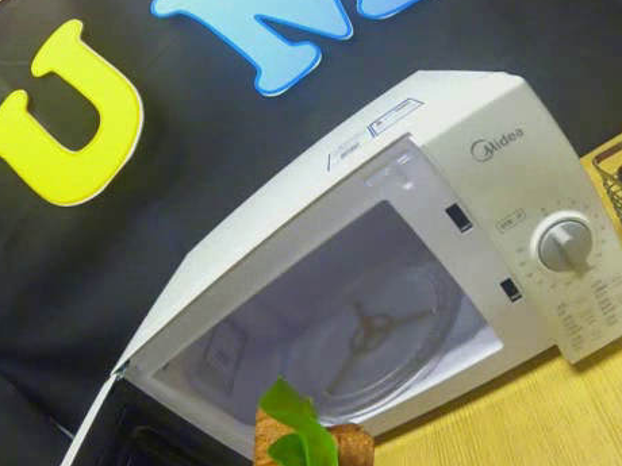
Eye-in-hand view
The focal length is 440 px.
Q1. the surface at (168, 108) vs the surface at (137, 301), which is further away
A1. The surface at (137, 301)

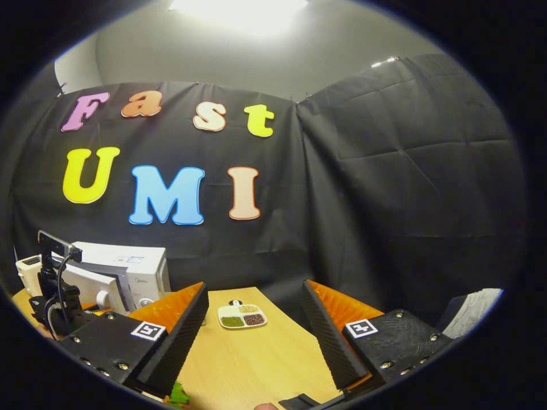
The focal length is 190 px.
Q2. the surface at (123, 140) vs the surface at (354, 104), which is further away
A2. The surface at (354, 104)

